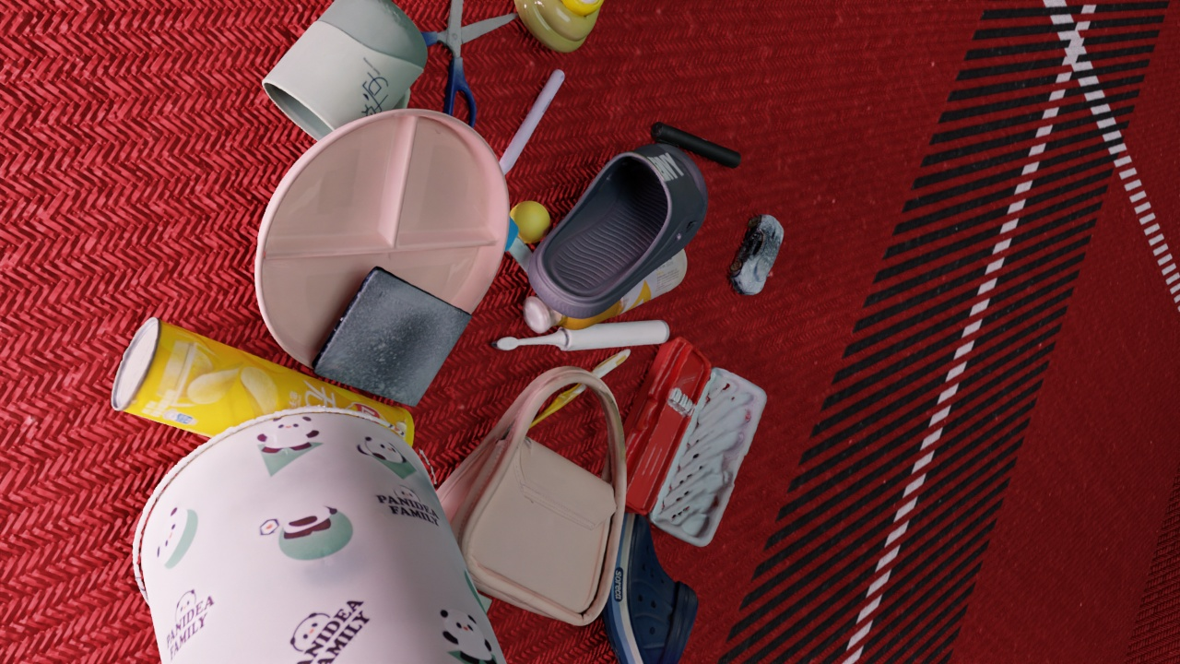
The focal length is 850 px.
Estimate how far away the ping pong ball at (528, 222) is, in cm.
80.3
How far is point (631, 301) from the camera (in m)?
0.819
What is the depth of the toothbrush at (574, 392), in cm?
86.6
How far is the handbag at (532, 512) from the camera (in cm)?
81.7
